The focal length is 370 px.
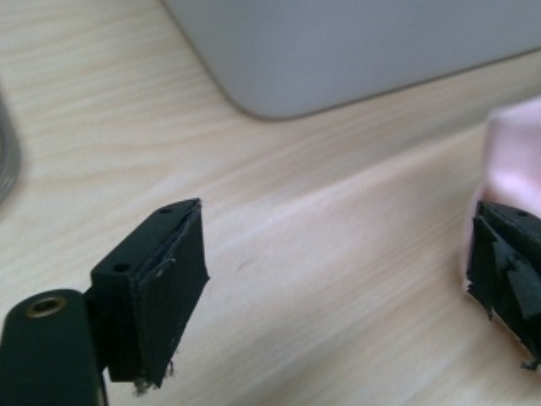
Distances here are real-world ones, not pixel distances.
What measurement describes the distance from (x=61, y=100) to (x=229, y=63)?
8.5 cm

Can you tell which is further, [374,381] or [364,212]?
[364,212]

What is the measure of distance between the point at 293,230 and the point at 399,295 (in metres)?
0.052

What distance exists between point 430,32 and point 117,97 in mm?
166

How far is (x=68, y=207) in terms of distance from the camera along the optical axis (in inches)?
6.15

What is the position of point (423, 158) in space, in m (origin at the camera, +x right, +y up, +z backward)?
(0.084, 0.025, -0.193)

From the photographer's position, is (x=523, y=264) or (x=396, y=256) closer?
(x=523, y=264)

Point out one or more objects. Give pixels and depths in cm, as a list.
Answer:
- compartment tray (352, 51): 17.1 cm

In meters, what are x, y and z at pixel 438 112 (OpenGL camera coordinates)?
(0.104, 0.056, -0.217)

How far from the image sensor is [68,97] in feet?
0.628

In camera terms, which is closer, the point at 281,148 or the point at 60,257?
the point at 60,257

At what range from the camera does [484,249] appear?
0.084 meters

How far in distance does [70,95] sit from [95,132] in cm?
3.0

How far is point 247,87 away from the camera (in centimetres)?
17.9

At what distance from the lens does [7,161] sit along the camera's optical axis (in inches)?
6.29

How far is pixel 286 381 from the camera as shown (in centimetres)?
12.5

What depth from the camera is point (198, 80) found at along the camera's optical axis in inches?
8.22

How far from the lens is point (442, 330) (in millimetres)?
140
